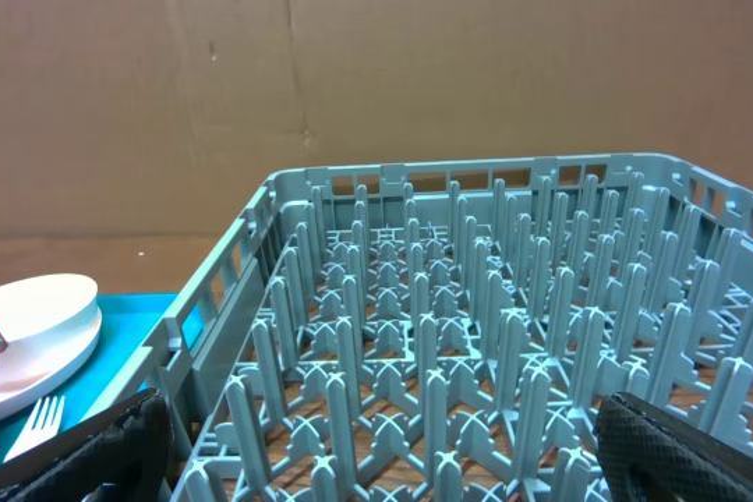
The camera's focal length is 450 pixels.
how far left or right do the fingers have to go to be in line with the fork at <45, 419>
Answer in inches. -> left 9.8
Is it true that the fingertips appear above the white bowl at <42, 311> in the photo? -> No.
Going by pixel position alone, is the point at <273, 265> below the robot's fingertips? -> No.
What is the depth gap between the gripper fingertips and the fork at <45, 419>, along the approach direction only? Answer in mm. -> 174
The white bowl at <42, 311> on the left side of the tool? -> Yes.
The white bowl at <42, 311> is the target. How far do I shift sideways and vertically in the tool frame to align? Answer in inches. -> left 12.2, down 5.8
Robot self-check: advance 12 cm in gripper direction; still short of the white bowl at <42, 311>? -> Yes.
